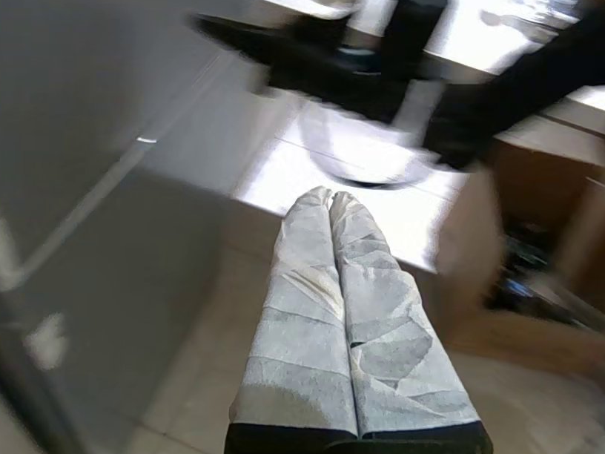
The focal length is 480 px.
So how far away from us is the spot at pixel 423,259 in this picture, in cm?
166.0 centimetres.
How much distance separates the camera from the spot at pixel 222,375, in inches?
48.7 inches.
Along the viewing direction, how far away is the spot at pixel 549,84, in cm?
39.4 centimetres.
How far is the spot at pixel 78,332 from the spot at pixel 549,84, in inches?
25.9 inches.
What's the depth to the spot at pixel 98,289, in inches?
27.7 inches.
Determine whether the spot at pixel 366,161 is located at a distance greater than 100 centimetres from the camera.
Yes.
